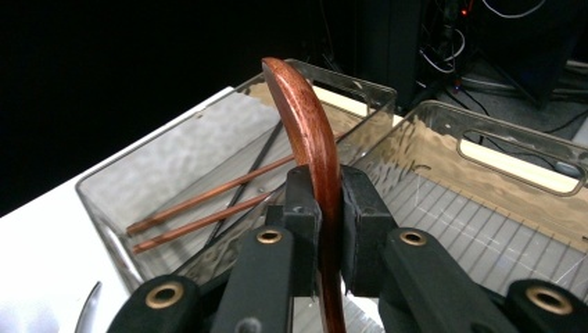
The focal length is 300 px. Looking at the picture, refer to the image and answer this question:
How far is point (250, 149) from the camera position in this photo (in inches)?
14.64

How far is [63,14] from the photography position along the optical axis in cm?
56.1

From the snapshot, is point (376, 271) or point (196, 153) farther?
point (196, 153)

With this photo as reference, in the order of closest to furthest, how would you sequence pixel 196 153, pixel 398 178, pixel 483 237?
pixel 483 237
pixel 398 178
pixel 196 153

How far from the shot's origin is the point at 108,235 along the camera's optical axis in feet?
0.743

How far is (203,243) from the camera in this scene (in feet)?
0.932

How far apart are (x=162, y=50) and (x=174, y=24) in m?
0.071

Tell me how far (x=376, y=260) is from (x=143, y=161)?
0.283 meters

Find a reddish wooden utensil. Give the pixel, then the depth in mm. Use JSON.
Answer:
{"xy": [309, 142], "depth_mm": 85}

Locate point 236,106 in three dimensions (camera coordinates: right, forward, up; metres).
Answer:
(-0.065, 0.344, 0.069)

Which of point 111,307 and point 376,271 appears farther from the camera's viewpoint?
point 111,307

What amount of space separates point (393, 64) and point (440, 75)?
0.951 feet

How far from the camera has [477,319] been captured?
4.6 cm

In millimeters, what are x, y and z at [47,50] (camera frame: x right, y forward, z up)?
(-460, 560, 217)

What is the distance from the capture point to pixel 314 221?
0.237 ft

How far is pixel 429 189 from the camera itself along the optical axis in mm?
281

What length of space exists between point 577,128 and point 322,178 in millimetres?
1577

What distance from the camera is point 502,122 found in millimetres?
220
